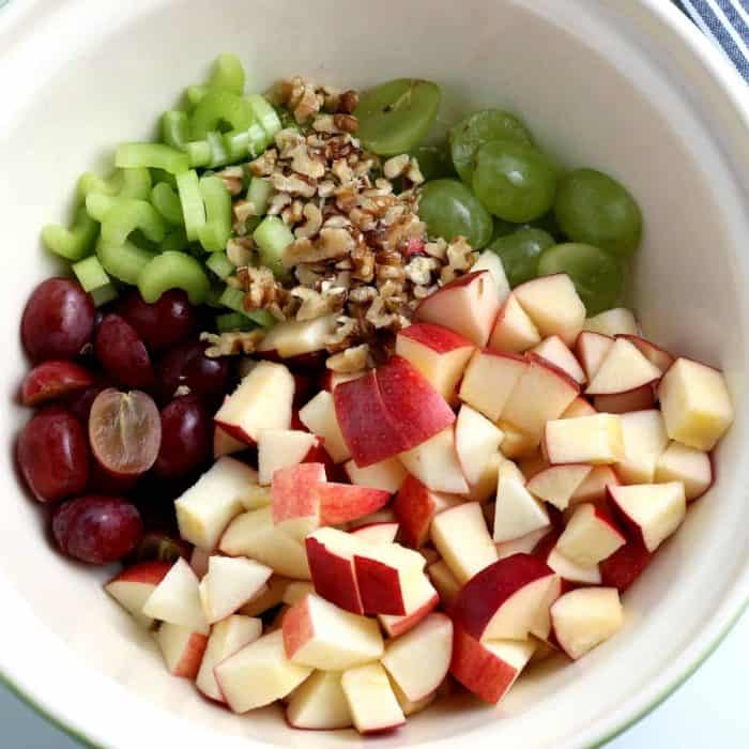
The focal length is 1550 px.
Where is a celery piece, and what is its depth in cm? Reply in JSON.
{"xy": [215, 214], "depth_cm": 39.6}
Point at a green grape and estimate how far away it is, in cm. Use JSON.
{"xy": [598, 212], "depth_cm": 40.2}
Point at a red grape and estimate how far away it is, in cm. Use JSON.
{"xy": [54, 455], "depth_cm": 36.8}
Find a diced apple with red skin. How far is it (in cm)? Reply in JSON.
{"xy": [504, 598], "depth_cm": 34.8}
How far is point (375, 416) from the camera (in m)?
0.371
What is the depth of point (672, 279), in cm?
40.0
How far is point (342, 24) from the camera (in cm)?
40.8
